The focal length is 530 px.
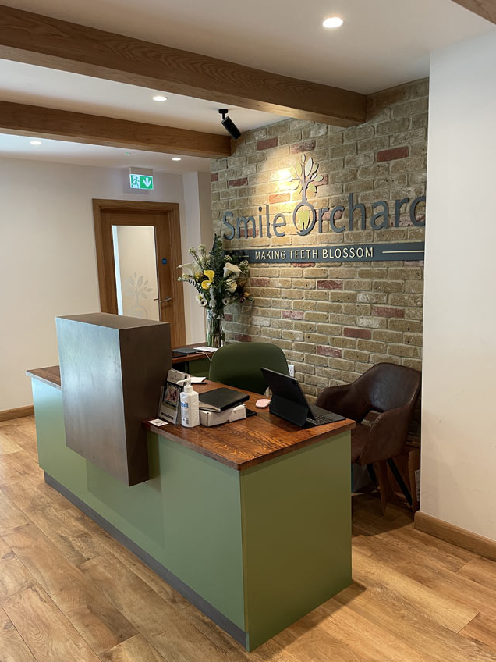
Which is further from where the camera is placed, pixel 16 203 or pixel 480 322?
pixel 16 203

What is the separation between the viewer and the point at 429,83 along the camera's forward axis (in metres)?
2.76

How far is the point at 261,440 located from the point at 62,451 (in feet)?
5.73

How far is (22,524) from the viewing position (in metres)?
3.17

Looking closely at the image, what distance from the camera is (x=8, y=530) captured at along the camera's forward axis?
3.10m

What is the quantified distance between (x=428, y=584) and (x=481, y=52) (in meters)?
2.49

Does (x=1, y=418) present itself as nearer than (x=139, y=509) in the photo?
No

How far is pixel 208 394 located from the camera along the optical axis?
8.50 feet

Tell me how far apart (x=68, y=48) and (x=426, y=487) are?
2.77 meters

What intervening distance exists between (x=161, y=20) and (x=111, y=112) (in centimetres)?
156

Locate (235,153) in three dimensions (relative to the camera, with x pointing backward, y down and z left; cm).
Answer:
(-441, -148, 11)

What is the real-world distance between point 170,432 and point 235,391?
1.58ft

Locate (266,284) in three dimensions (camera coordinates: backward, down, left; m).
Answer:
(-4.25, -0.37, -0.15)

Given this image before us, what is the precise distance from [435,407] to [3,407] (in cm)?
421

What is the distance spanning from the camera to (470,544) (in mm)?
2721

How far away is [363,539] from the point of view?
9.44 feet

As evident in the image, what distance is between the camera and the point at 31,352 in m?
5.40

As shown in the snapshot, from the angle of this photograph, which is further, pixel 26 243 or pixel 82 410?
pixel 26 243

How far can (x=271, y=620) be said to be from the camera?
213 cm

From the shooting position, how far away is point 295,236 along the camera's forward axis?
392cm

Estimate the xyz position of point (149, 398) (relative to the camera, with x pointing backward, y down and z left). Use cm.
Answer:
(-246, 31, 46)

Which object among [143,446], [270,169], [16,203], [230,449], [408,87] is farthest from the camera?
[16,203]

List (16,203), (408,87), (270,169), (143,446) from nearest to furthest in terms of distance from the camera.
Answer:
(143,446), (408,87), (270,169), (16,203)
